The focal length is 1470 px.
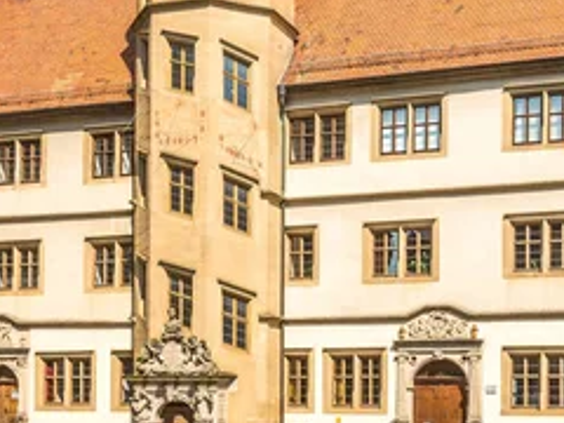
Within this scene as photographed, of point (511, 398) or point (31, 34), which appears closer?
point (511, 398)

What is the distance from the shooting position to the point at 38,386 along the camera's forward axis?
36862mm

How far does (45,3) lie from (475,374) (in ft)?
52.7

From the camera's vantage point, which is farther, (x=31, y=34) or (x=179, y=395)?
(x=31, y=34)

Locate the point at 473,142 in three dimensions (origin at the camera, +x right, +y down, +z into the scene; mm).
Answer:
(4331, -1570, 33233)

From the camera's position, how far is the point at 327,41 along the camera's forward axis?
1404 inches

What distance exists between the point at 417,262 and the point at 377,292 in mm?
1211

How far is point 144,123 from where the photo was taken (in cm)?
3375

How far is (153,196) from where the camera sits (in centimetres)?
3296

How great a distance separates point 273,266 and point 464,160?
5.26m

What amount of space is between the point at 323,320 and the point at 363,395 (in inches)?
77.6

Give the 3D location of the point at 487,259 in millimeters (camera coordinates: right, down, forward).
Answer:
(4592, 1070, 32964)

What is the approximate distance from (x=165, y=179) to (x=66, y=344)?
229 inches

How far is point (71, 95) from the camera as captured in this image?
3687cm

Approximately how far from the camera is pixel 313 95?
35008 mm

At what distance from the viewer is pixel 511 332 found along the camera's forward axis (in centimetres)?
3271

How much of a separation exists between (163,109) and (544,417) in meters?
10.9

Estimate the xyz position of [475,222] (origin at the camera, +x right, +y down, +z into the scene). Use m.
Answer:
(4.35, 0.23, 33.07)

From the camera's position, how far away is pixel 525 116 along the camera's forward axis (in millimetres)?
32810

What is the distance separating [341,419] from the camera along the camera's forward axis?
34372mm
